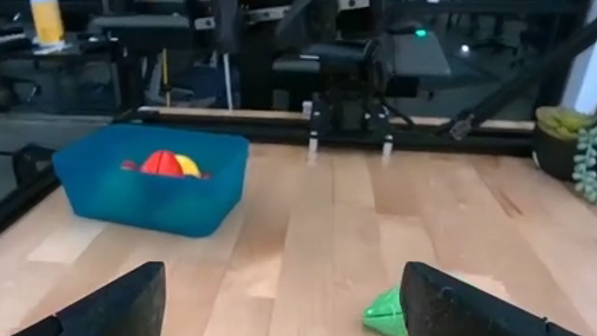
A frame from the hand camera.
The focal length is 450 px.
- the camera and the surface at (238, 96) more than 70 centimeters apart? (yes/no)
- Yes
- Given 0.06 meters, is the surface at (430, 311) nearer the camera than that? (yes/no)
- No
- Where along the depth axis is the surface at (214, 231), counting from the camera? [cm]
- 44.3 centimeters or so.
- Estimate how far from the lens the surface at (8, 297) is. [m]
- It's 0.328 meters away.
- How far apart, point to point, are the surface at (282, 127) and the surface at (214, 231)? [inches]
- It's about 11.6 inches.
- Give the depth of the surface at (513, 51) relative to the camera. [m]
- I'd estimate 3.571 meters.
